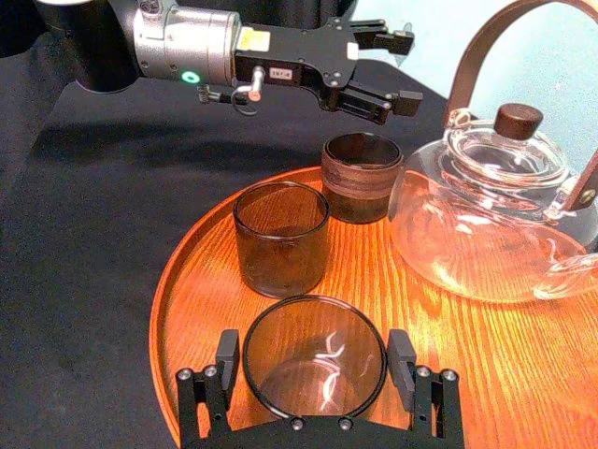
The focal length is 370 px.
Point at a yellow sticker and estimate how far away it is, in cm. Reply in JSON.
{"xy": [256, 41], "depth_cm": 29.2}
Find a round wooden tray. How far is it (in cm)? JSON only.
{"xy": [524, 359], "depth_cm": 22.7}
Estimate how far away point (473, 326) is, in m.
0.246
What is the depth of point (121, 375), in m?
0.220
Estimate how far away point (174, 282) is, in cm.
26.8
